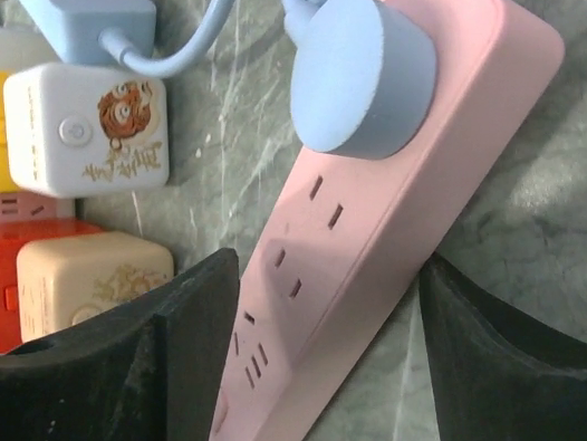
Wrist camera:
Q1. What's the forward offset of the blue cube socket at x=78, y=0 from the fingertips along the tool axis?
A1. 0.122 metres

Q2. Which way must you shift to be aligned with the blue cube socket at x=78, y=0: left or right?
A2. left

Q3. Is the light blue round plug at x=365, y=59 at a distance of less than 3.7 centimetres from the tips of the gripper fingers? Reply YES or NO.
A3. NO

